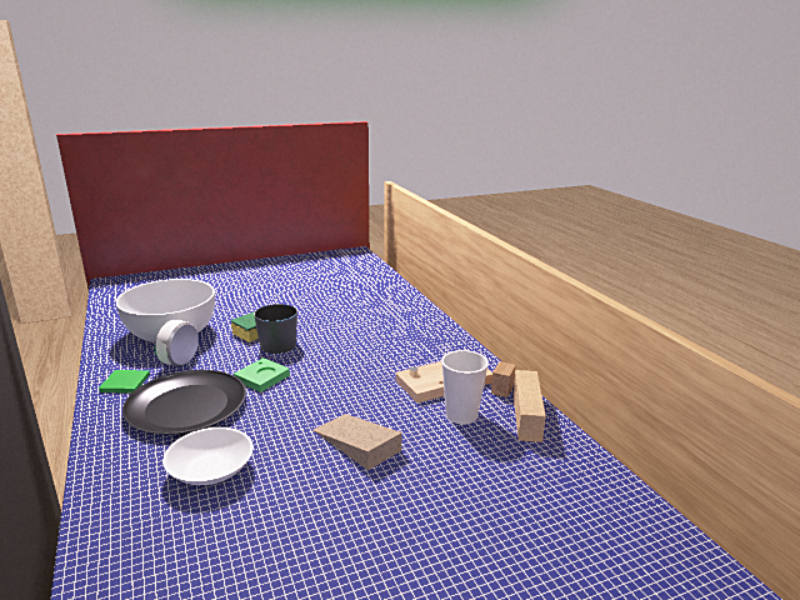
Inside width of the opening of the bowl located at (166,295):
18.4 centimeters
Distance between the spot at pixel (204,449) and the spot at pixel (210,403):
13.9 centimeters
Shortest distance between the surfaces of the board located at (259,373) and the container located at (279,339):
4.5 centimeters
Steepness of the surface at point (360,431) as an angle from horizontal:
14 deg
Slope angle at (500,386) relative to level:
90 deg
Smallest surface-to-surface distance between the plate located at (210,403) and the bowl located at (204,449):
3.1 centimeters
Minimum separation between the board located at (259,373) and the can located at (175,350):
11.8 centimeters
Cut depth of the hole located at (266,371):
0.5 centimeters
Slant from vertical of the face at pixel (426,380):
90 deg
